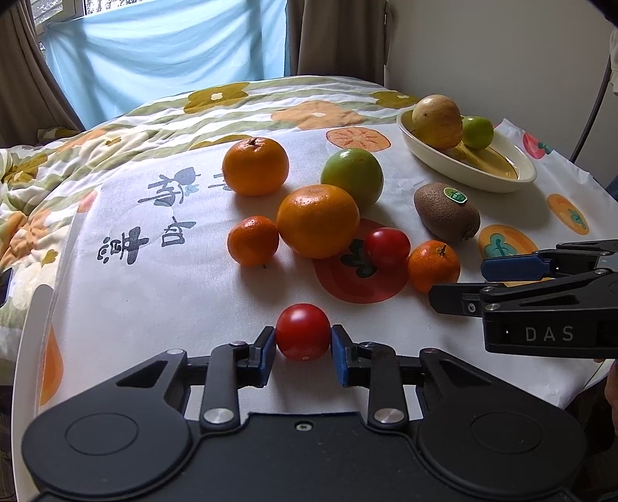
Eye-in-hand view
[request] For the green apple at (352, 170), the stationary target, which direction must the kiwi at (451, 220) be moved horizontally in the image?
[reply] left
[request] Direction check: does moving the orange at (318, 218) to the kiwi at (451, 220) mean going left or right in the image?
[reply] right
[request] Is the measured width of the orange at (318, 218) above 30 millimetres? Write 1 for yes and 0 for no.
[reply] 1
